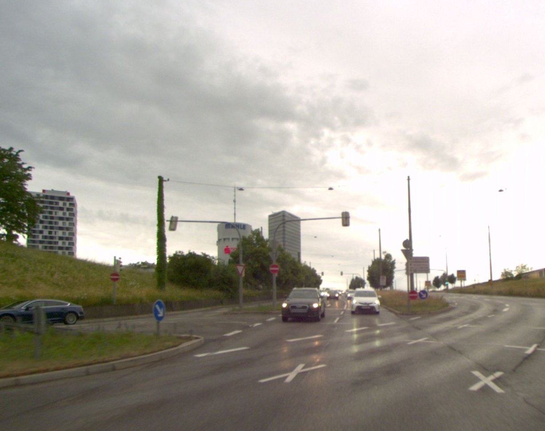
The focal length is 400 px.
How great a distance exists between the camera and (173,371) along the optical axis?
342 inches

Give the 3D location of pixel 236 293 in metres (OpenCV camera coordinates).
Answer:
(-3.83, 9.06, 47.38)

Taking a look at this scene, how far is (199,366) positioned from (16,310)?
47.4ft

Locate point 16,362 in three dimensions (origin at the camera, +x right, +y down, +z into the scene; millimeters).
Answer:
(-5124, 3097, 9145)

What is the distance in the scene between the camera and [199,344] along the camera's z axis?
1154 centimetres

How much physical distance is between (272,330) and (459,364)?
8691 mm

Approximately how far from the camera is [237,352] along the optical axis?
35.0ft

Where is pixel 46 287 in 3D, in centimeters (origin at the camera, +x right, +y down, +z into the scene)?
(-1365, 477, 2821)

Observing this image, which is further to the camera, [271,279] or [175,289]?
[271,279]

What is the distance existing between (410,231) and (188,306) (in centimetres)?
2078

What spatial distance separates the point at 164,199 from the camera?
128 ft

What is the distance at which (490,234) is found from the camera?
64.3 m

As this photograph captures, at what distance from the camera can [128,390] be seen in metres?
7.17

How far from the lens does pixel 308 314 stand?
17777 mm

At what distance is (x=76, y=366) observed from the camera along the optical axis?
8669 millimetres

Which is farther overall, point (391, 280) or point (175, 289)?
point (391, 280)

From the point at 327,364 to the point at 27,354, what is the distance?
6.61m

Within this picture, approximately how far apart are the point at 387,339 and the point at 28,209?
37.9 meters

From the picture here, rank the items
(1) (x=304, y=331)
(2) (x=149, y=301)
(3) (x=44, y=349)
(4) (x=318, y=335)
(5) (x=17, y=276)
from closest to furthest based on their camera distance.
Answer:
(3) (x=44, y=349)
(4) (x=318, y=335)
(1) (x=304, y=331)
(5) (x=17, y=276)
(2) (x=149, y=301)

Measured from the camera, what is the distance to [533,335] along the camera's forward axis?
39.9ft

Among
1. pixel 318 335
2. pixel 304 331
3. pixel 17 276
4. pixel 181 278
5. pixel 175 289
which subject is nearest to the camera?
pixel 318 335

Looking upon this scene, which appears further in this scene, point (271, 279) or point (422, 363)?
point (271, 279)

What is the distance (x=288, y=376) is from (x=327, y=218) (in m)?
19.8
